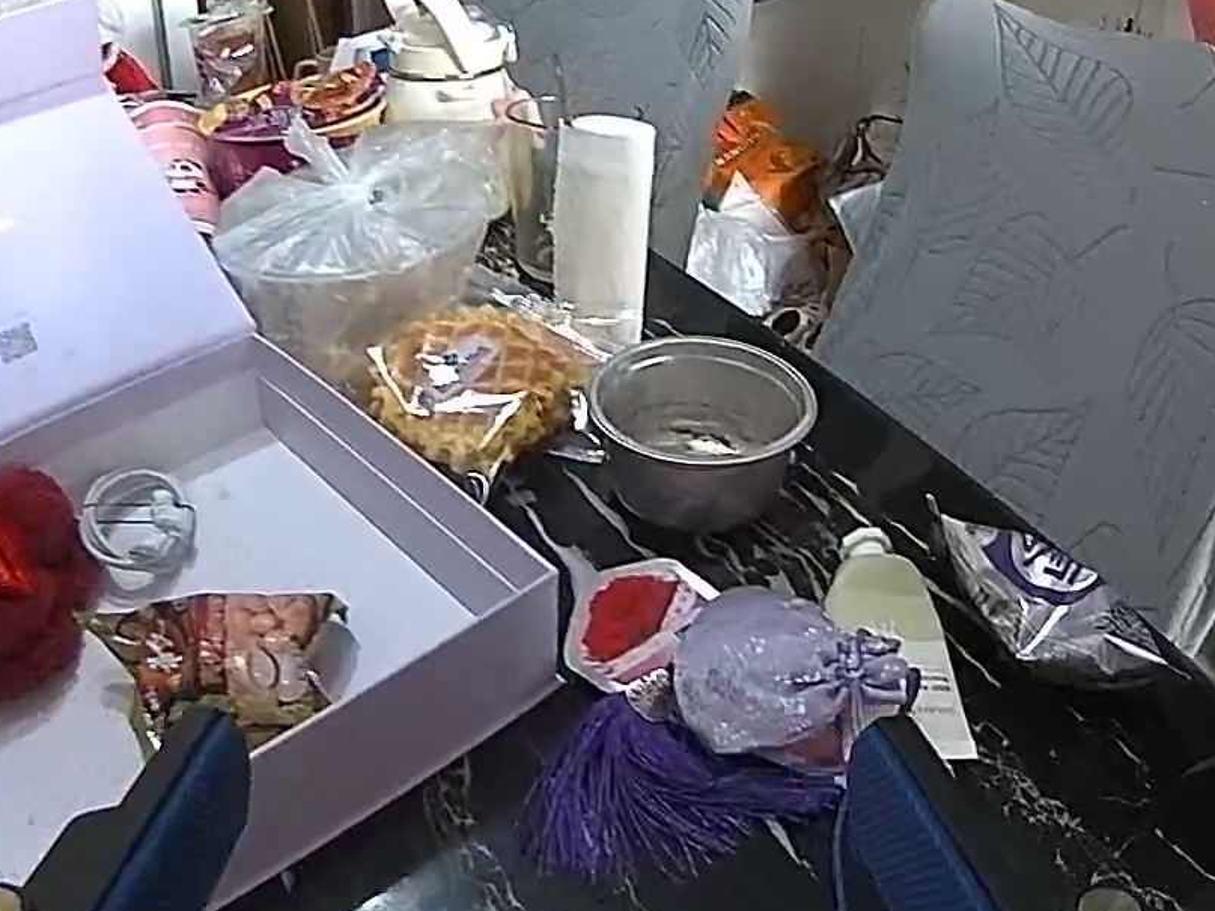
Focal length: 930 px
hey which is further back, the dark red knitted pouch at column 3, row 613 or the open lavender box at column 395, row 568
The open lavender box, by depth.
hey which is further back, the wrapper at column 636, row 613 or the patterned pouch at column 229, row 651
The wrapper, by depth.
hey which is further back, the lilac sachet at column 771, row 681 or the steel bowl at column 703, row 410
The steel bowl, by depth.
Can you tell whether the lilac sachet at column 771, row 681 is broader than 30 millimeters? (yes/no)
Yes
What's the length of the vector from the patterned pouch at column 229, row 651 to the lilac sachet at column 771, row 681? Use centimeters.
Just about 17.8 centimeters.
